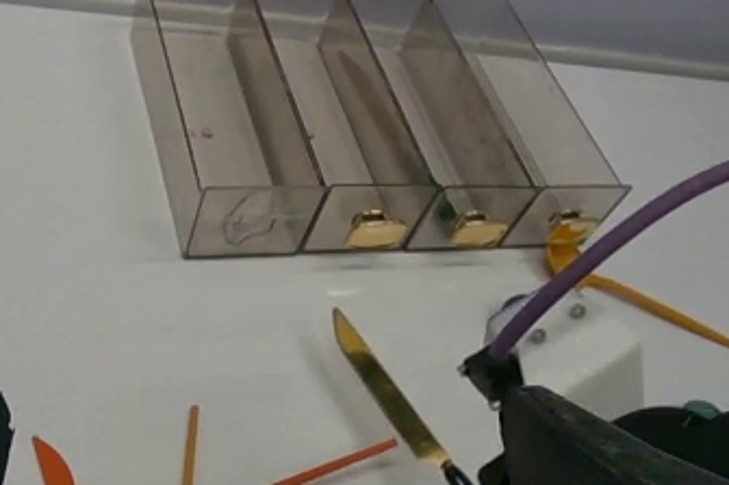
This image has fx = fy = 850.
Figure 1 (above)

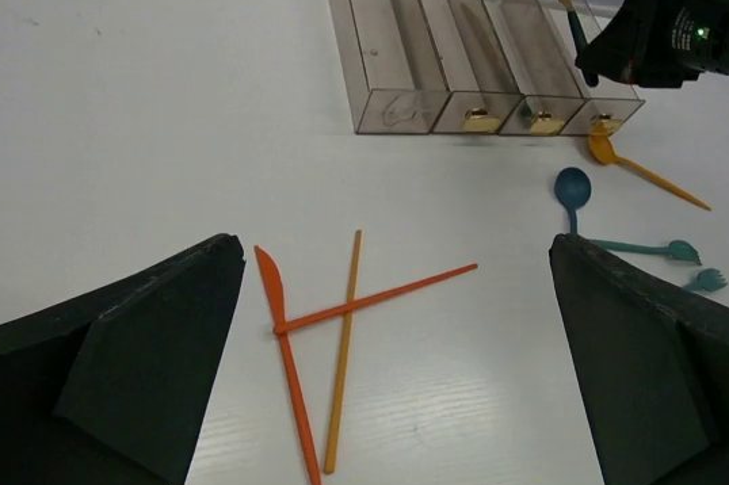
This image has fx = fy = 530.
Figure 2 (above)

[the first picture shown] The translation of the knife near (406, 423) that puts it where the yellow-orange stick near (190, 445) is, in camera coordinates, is 4.8 inches to the left, 0.3 inches down and 1.4 inches back.
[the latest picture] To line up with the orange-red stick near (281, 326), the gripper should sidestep left.
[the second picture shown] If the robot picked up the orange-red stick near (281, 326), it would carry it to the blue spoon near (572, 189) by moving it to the right in the frame.
